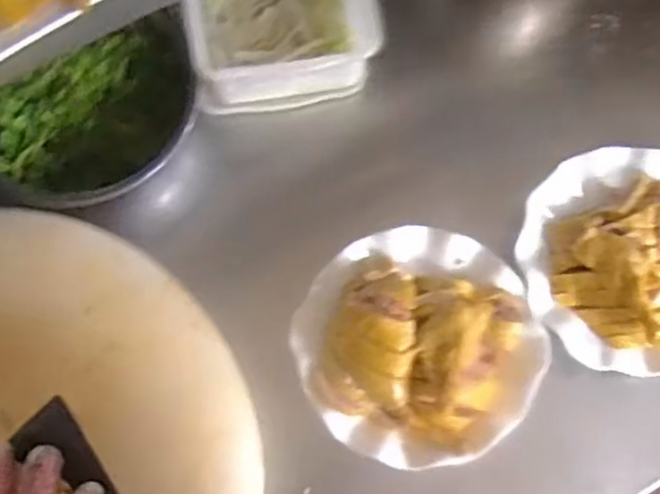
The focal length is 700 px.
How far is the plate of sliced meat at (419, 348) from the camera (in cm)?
60.5
